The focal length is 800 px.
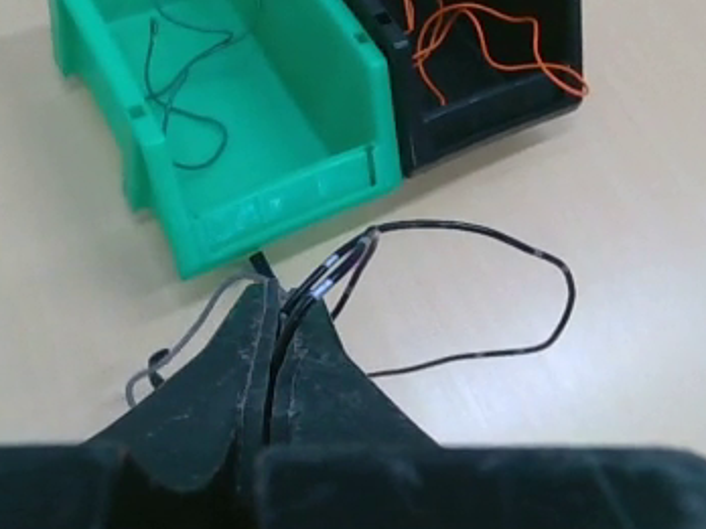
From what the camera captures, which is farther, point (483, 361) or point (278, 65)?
point (278, 65)

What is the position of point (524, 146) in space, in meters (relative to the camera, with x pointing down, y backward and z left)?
(-0.067, -0.449, -0.096)

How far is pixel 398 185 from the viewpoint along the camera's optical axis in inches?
15.29

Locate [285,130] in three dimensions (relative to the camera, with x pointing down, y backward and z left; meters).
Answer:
(-0.072, -0.421, 0.037)

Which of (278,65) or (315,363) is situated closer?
(315,363)

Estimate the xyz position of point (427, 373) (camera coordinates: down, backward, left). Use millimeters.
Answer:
(51, -381, -34)

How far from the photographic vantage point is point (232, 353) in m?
0.106

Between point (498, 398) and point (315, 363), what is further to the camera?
point (498, 398)

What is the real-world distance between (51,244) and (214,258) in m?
0.088

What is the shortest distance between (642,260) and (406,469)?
0.425 meters

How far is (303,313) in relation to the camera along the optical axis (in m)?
0.126

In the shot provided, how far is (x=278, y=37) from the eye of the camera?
0.417 meters

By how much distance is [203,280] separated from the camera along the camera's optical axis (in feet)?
1.243

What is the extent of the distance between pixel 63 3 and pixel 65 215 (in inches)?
3.97

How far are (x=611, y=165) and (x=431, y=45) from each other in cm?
12.3

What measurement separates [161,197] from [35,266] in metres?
0.086

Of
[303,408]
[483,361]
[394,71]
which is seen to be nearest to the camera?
[303,408]

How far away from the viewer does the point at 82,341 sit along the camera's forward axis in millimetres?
356

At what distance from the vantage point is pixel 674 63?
1.638 feet

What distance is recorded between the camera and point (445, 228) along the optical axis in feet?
1.366

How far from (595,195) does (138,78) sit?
0.257 metres

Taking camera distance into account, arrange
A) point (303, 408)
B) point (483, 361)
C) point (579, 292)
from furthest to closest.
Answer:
point (579, 292), point (483, 361), point (303, 408)

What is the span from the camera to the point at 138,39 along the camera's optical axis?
424 mm
